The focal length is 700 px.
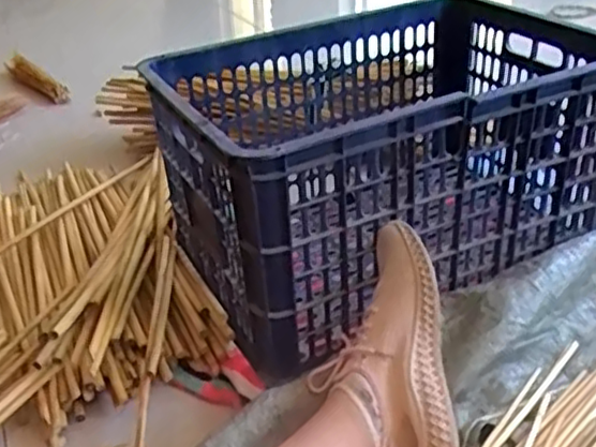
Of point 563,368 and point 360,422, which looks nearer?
point 360,422

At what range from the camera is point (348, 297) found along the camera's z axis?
74.2 cm

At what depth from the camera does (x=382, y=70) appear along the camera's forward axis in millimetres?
1009

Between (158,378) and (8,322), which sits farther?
(8,322)

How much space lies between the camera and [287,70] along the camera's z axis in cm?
94.4

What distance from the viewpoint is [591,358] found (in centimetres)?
74.5

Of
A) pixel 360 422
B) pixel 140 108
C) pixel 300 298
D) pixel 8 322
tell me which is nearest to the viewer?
pixel 360 422

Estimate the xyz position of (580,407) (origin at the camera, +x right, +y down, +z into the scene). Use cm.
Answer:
(26.6, 17.3, 68.7)

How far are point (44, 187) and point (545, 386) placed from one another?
814mm

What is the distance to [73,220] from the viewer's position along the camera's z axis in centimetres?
103.3

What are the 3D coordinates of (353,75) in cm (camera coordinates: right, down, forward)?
(7.9, -21.1, 99.2)

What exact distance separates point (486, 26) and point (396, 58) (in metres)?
0.139

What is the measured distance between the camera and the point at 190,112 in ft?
2.231

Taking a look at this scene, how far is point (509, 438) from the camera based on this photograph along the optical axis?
662 mm

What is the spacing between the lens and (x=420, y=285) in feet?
2.143

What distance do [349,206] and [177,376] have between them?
280mm

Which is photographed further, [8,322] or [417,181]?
[8,322]

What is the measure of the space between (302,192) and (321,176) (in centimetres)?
2.2

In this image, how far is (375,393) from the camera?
643 millimetres

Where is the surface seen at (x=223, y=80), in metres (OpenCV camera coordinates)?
(-0.099, -0.189, 0.916)

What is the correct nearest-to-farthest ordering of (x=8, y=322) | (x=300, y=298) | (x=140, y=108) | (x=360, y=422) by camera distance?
(x=360, y=422) < (x=300, y=298) < (x=8, y=322) < (x=140, y=108)

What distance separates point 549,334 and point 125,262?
19.62 inches

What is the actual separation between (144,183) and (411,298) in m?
0.584
